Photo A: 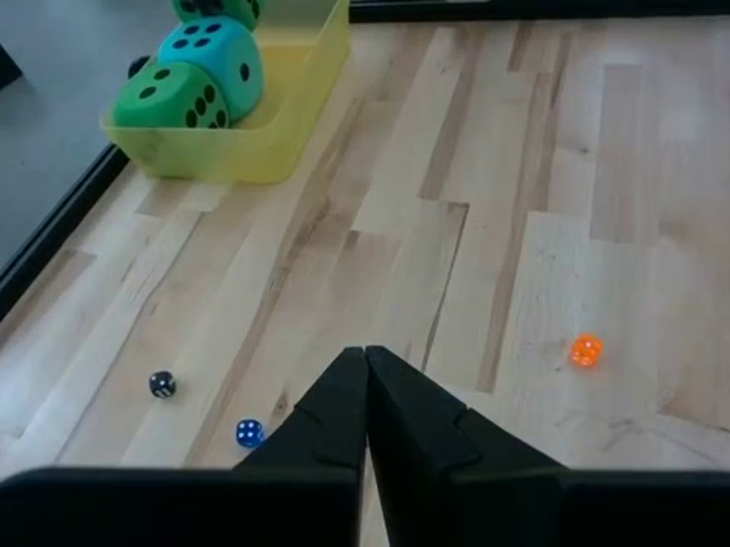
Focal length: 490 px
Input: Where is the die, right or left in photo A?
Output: left
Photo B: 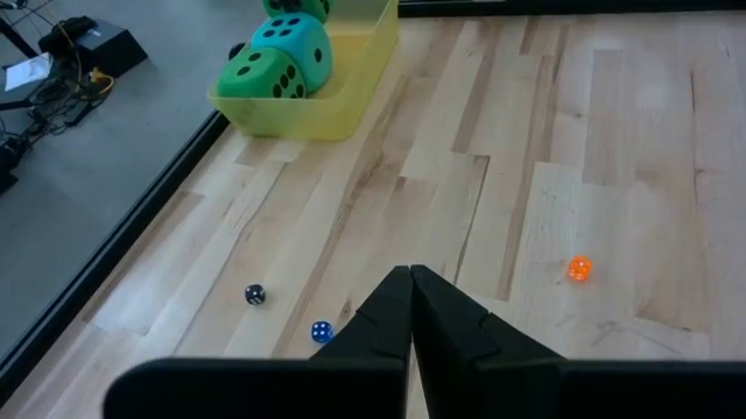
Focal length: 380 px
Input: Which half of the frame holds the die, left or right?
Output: left
